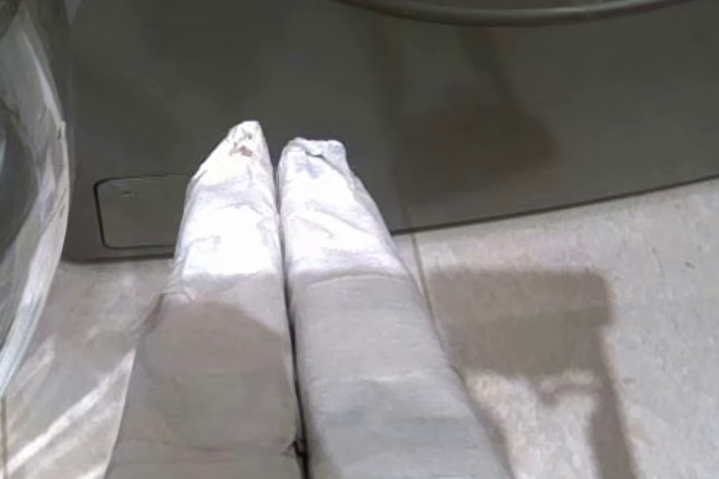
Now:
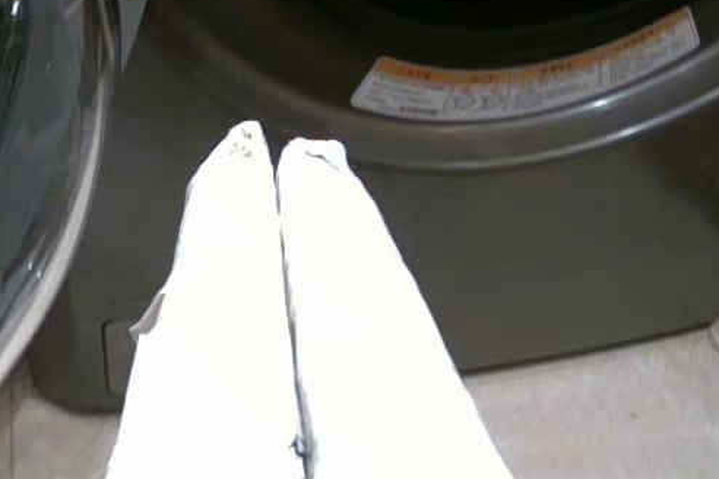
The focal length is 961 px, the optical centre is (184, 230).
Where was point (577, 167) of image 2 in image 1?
[681, 8]
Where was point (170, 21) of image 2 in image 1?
out of view
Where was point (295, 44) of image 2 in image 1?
out of view
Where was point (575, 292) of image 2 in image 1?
[645, 137]
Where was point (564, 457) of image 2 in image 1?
[608, 313]
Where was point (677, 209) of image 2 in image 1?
out of view
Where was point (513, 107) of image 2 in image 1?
out of view
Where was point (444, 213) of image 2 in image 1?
[509, 63]
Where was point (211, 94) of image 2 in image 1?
out of view
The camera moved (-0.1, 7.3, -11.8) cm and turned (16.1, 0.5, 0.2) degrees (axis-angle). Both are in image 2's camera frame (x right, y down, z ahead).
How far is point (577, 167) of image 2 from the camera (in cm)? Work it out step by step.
In image 1: (681, 8)
Lens distortion: small
With the camera's turn undone = (681, 8) rotated by (-16.1, -0.5, -0.2) degrees = (658, 281)
Parallax in y = 281 − 167 = 114 px
Pixels from centre = 281 − 230 = 51 px
Depth = (focal length × move down − pixels from centre × move ahead) ÷ parallax = (961 × 7.3 − 51 × (-11.8)) ÷ 114 = (7015.3 − (-601.8)) ÷ 114 = 7617.1 ÷ 114 = 66.8 cm
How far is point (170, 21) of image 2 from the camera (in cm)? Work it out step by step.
In image 1: out of view, so can't triangulate
Depth ≈ 54.1 cm
